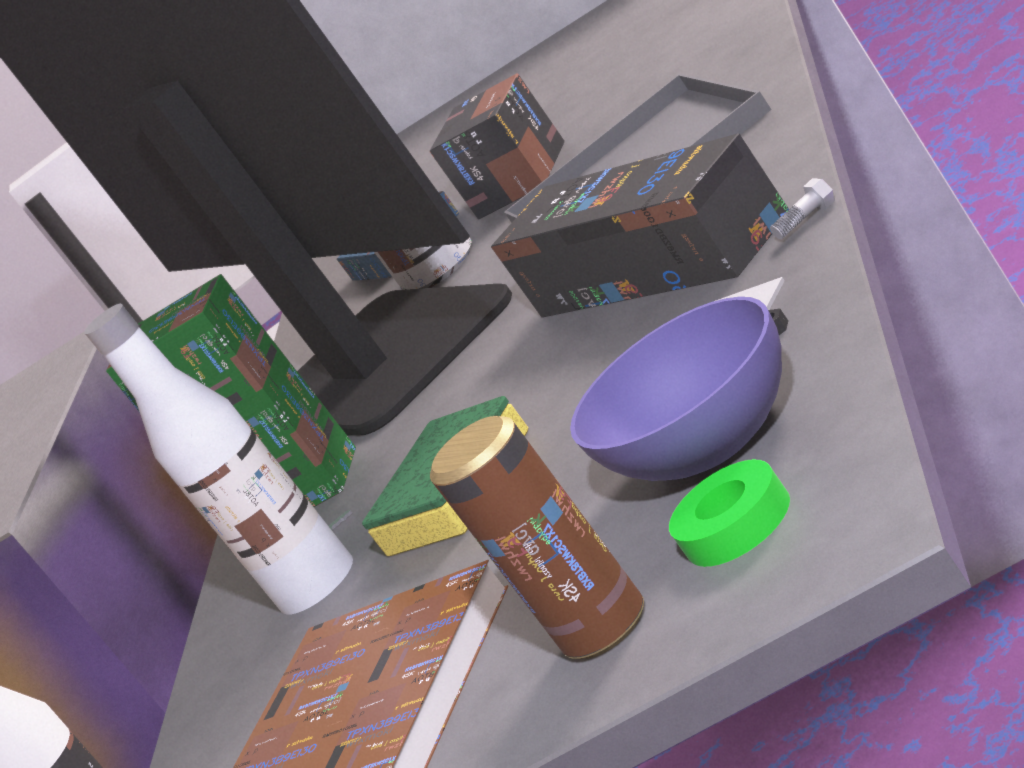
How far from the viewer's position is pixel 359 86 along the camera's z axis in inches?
60.35

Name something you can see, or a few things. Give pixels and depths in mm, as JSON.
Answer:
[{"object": "box", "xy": [642, 228], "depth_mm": 1562}, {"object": "bolt", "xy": [804, 207], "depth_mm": 1538}]

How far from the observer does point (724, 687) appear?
1.157m

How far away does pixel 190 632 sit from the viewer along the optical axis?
63.37 inches

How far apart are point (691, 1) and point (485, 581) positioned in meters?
0.933

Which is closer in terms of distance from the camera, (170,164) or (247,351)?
(247,351)

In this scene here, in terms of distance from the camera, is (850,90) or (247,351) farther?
(850,90)

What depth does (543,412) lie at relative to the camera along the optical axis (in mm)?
1552

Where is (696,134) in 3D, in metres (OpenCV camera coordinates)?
(0.145, -0.196, 1.816)

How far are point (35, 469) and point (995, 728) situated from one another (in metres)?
1.341

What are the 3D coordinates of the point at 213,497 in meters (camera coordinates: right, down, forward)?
(-0.192, 0.073, 1.487)

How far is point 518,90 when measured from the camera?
1981 mm

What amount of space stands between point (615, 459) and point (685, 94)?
0.674m

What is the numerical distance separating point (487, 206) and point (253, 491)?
55.3 centimetres

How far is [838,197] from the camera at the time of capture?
5.082 ft

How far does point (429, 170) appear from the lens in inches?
86.78

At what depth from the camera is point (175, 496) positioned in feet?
11.064

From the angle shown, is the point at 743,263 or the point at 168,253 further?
the point at 168,253
